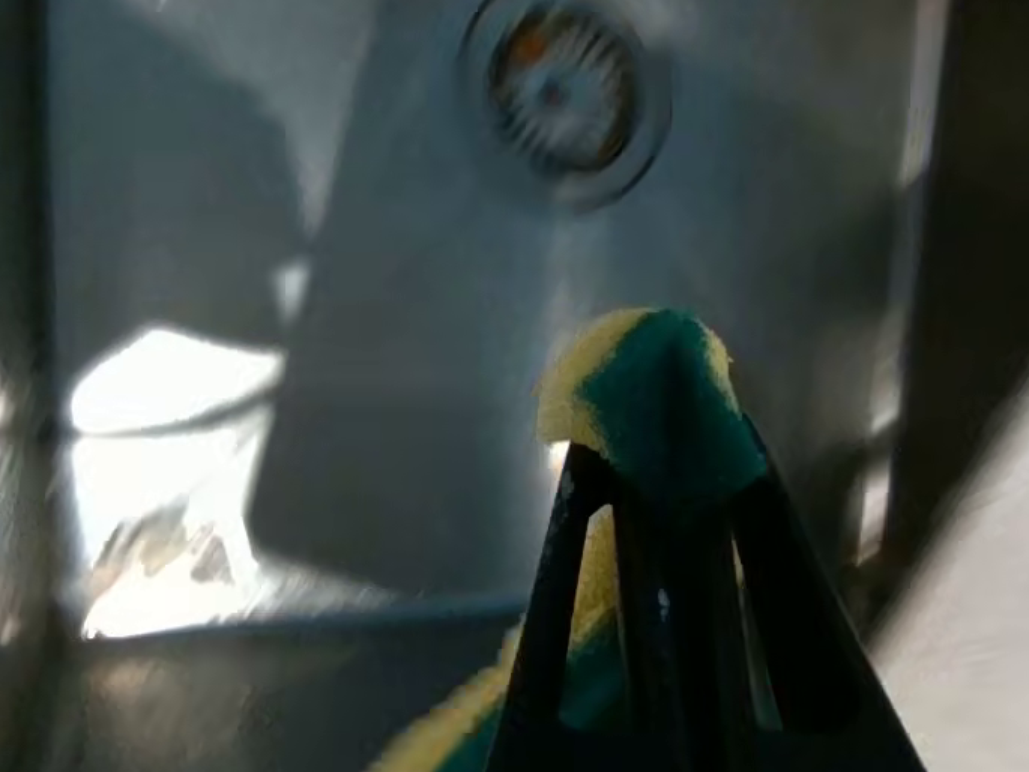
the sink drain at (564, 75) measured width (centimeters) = 11.3
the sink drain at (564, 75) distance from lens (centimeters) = 49.0
